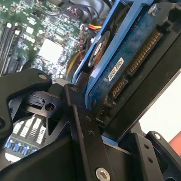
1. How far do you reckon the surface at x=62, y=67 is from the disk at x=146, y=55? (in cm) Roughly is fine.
Approximately 37 cm.
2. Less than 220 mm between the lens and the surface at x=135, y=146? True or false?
True
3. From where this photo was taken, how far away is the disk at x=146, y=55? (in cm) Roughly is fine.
About 9 cm.
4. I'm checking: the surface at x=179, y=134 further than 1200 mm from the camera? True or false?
False
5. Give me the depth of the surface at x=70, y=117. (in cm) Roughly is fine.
9 cm, roughly.
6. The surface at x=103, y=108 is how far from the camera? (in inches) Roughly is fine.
4 in.
